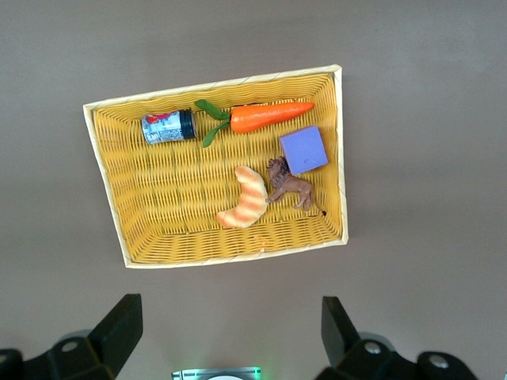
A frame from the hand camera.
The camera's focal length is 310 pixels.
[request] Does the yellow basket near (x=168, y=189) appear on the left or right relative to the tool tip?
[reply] left
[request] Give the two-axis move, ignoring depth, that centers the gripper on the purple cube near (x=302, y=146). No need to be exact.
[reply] 0.09 metres to the right; 0.09 metres up
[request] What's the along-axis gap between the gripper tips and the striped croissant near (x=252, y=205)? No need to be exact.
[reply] 0.36 metres
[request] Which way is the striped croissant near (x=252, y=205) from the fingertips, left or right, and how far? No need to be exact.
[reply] 0.01 metres to the right
